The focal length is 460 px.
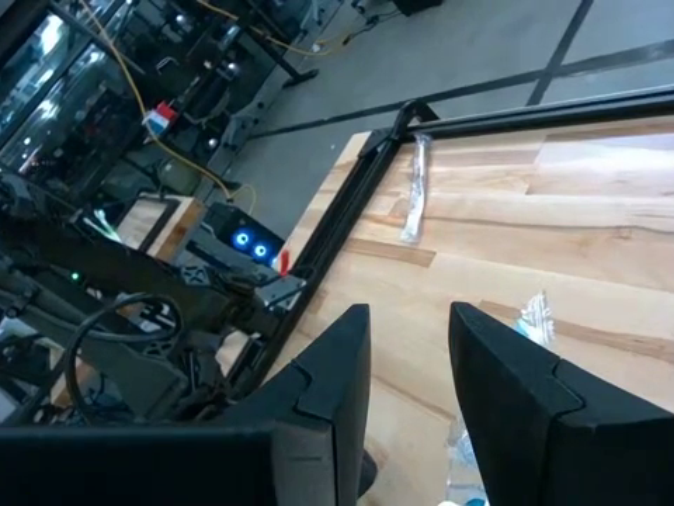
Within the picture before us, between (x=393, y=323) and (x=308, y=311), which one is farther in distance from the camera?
(x=308, y=311)

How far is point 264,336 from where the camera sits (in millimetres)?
693

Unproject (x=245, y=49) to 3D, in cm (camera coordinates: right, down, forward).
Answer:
(-93.7, -209.3, 477.4)

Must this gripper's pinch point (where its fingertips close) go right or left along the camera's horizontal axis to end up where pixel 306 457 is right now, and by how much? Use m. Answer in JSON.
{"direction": "left", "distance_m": 0.022}

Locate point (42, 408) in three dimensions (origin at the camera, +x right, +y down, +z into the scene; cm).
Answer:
(-92.2, 48.9, 151.1)

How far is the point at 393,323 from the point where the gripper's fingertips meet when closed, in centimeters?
44.1

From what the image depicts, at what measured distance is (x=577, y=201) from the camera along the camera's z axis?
17.29 inches

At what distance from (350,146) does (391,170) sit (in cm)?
19.0

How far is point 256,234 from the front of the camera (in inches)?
58.40

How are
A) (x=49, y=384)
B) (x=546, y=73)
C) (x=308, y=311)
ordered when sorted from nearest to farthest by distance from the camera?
(x=308, y=311) → (x=49, y=384) → (x=546, y=73)

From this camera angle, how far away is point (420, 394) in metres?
0.458

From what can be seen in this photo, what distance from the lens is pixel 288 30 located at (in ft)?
16.345

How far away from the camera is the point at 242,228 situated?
146.6 centimetres

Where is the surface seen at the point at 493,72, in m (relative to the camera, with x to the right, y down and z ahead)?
(0.811, -0.932, 2.290)

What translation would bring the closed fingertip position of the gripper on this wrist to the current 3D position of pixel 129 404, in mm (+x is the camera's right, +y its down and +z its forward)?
(-206, 119, 322)

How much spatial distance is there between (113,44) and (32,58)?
66.2cm

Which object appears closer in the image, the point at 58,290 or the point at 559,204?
the point at 58,290

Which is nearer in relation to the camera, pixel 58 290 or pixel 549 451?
pixel 549 451

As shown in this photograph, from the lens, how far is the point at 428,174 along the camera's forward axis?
0.655 metres

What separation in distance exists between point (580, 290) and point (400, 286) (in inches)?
8.91

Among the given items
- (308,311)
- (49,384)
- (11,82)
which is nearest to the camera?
(308,311)

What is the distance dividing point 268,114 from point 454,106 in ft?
10.094

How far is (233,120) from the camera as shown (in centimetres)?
480.9

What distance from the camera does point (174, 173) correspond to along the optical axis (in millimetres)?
4330

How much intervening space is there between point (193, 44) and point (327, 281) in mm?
3996

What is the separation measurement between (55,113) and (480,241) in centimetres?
418.1

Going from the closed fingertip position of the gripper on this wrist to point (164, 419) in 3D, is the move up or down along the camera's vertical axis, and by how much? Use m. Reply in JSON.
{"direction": "down", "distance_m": 0.133}
